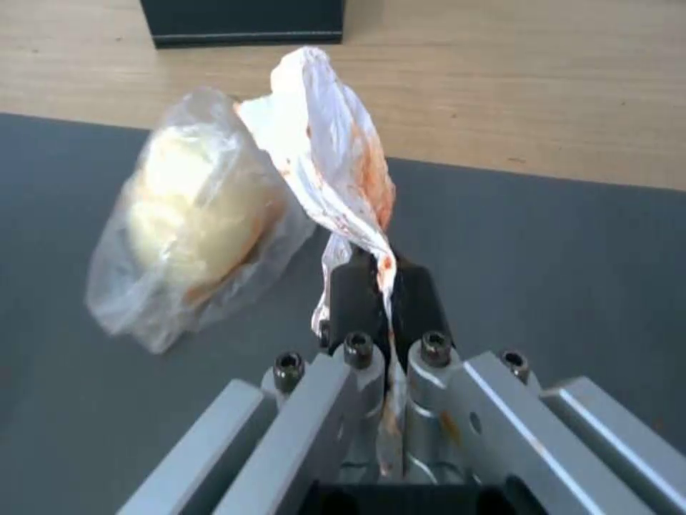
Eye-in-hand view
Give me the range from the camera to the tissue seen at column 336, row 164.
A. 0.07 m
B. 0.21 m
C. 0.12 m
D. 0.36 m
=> C
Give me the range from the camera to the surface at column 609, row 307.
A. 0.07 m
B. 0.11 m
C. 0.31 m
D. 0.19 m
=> D
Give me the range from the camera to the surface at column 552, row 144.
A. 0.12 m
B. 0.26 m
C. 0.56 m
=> B
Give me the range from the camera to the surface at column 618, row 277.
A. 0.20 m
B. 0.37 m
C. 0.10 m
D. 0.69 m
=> A
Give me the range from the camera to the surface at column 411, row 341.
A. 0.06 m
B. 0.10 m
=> B
